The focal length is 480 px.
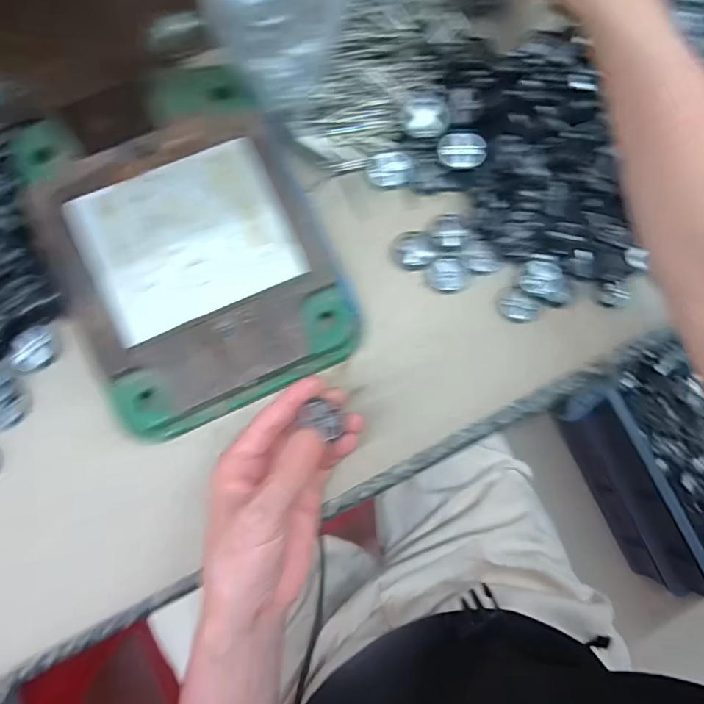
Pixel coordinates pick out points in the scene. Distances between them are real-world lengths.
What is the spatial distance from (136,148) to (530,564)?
0.471 meters

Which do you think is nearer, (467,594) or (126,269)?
(126,269)

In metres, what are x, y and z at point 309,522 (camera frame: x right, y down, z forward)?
(-0.025, 0.102, 0.287)

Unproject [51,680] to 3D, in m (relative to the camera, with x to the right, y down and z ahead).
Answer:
(-0.367, 0.401, 0.585)

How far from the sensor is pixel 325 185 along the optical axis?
34.2cm

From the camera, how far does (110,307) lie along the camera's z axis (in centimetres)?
26.8

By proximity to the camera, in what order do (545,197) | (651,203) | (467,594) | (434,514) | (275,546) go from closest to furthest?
(275,546)
(651,203)
(545,197)
(467,594)
(434,514)

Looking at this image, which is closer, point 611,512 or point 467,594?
point 467,594

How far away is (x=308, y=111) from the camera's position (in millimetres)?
333

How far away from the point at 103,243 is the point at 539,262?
0.285 meters

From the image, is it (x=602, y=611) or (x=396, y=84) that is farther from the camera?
(x=602, y=611)

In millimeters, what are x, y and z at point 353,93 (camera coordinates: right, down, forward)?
(1, -183, 339)

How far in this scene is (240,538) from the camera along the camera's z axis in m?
0.242

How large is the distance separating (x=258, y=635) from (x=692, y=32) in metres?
0.525

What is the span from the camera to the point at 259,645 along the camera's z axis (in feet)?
0.851

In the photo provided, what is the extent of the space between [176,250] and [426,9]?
0.862 feet

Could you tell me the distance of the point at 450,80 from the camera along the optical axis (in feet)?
1.134

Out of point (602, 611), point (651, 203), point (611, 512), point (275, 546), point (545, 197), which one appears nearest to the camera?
point (275, 546)

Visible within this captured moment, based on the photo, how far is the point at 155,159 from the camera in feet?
0.982

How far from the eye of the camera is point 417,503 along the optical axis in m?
0.514

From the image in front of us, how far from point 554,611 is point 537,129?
0.383m

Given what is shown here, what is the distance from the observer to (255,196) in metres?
0.285

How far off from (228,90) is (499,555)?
440 mm
